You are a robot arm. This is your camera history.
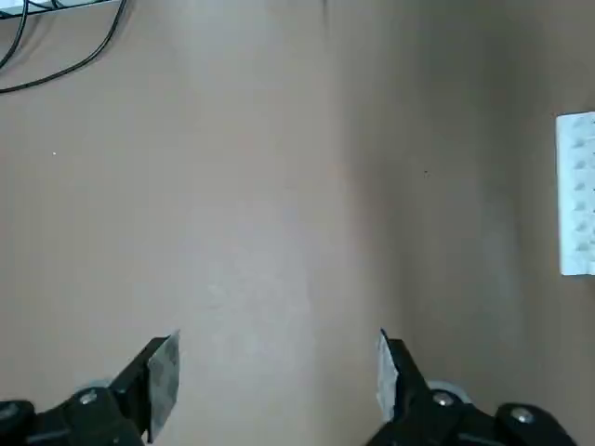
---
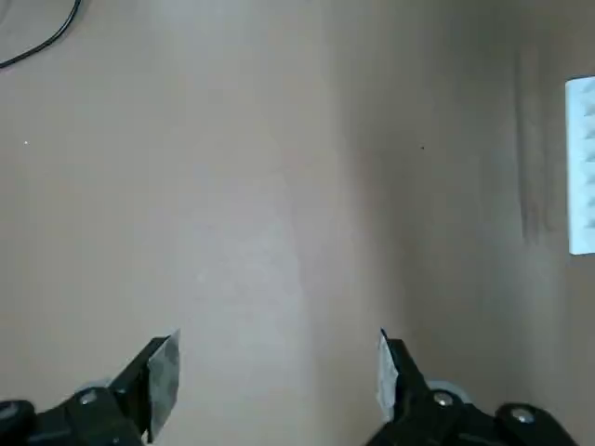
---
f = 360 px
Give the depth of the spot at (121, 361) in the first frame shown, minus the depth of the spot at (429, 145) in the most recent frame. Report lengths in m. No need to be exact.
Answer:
0.09 m
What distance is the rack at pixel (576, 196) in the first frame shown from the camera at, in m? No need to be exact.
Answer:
0.49 m
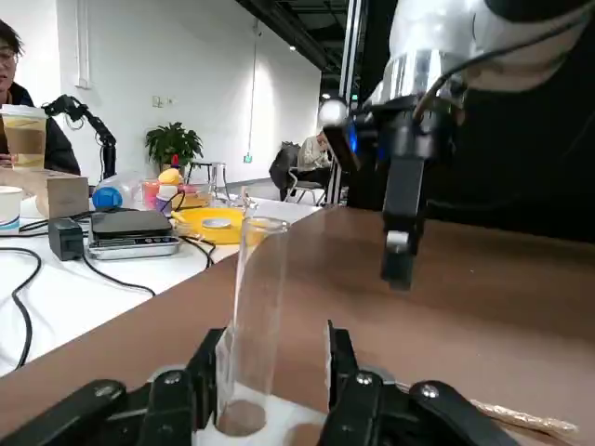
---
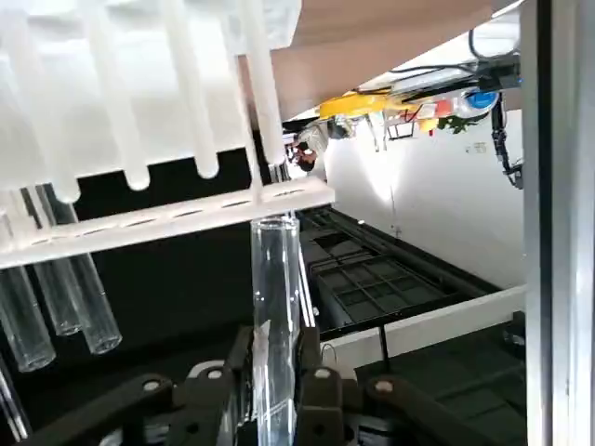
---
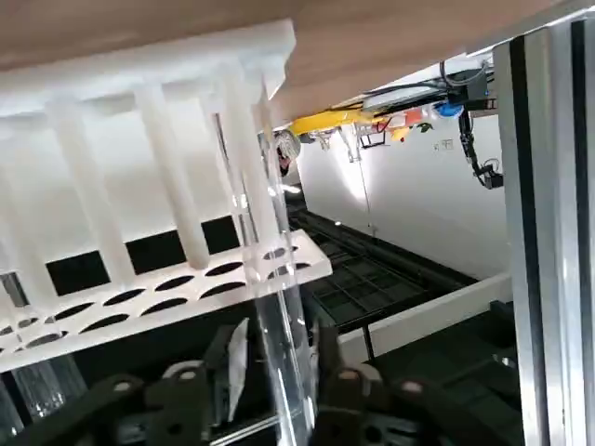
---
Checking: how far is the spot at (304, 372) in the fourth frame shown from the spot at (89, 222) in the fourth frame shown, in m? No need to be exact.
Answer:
0.17 m
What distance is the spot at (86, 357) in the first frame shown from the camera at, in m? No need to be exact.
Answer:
0.56 m
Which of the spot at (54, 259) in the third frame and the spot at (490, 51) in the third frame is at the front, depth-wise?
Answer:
the spot at (490, 51) in the third frame
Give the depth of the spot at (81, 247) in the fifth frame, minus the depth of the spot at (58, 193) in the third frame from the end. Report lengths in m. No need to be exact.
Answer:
-0.61 m
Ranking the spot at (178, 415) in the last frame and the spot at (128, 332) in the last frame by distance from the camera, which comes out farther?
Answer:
the spot at (128, 332) in the last frame
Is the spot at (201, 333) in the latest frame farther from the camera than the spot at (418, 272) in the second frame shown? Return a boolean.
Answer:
true
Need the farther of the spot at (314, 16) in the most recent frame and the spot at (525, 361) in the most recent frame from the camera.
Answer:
the spot at (525, 361) in the most recent frame
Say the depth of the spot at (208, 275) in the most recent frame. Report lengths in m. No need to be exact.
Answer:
0.20 m
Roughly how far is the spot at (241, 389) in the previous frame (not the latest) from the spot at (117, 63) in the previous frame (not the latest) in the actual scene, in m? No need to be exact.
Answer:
0.13 m
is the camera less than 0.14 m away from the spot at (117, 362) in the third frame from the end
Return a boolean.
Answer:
false
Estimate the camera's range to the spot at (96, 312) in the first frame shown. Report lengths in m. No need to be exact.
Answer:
0.55 m
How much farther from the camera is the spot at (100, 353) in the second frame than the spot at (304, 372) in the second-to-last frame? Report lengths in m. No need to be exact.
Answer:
0.43 m
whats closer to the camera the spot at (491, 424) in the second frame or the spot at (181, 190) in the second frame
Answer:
the spot at (491, 424) in the second frame
